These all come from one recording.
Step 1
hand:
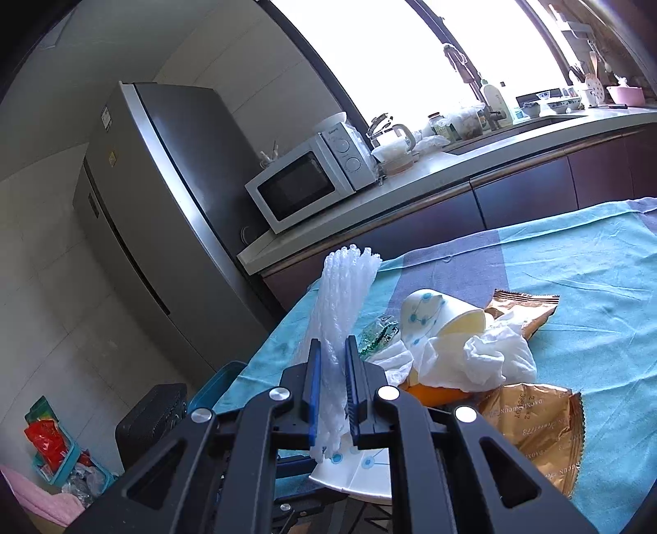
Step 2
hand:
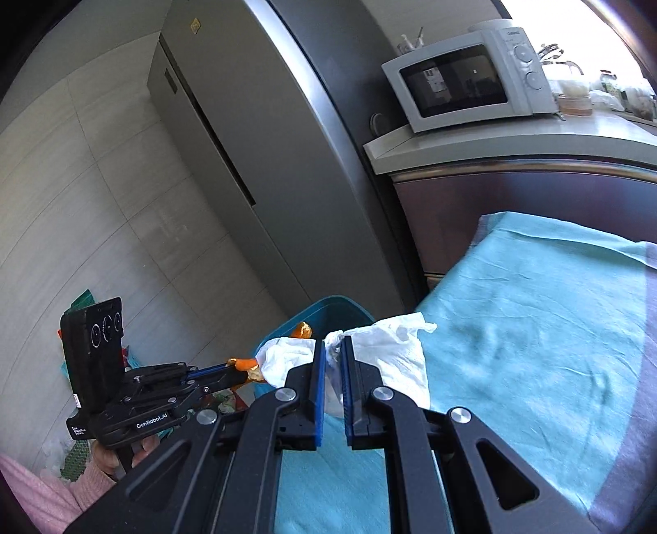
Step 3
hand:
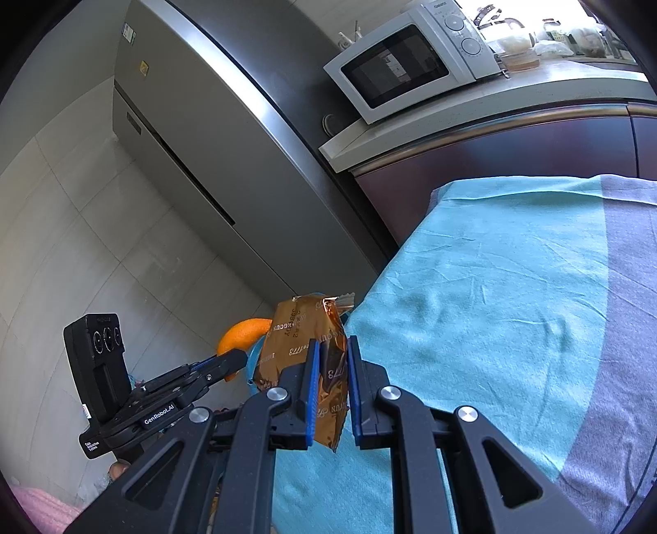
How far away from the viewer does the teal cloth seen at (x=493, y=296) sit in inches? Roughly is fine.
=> Approximately 7 in
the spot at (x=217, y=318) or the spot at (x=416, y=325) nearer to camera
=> The spot at (x=416, y=325)
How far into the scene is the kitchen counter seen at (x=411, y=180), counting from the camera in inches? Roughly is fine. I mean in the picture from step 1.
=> Approximately 23 in
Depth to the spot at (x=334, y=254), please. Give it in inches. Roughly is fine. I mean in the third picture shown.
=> Approximately 30 in
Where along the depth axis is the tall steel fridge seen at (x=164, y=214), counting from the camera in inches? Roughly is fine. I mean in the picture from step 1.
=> Approximately 28 in
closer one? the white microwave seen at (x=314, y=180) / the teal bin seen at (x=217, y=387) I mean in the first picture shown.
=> The teal bin
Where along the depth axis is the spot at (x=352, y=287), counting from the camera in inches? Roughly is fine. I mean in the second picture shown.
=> Approximately 34 in
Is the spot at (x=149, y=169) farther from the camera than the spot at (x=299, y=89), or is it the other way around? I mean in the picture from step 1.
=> The spot at (x=299, y=89)
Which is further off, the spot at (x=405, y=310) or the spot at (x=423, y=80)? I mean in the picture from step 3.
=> The spot at (x=423, y=80)
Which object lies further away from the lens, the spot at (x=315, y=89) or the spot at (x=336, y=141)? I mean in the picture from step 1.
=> The spot at (x=315, y=89)
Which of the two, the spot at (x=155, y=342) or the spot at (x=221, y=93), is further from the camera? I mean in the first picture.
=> The spot at (x=155, y=342)
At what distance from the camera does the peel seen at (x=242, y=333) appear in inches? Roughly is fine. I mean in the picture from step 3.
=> Approximately 8 in
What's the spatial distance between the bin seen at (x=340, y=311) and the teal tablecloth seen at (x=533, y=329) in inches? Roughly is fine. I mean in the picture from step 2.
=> Approximately 12 in
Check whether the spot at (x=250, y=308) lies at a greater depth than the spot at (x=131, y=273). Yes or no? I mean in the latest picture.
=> Yes
